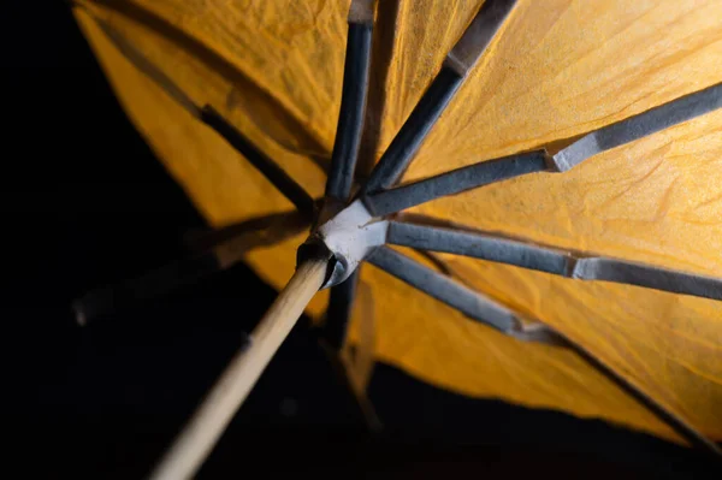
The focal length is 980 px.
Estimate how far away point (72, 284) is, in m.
0.088
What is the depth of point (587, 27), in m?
0.053
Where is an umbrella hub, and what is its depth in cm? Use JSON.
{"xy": [347, 240], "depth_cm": 6.1}
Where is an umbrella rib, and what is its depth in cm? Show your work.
Position in the image: (528, 333)
Edge pixels: (377, 249), (721, 454)
Span in the image = sqrt((721 - 377)^2 + (454 - 249)^2) = 400 px
Real span ≈ 2.8 cm
Distance from the camera = focal length * real span / span in the image = 980 * 2.8 / 400 = 6.9 cm
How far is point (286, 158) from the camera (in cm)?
6.9
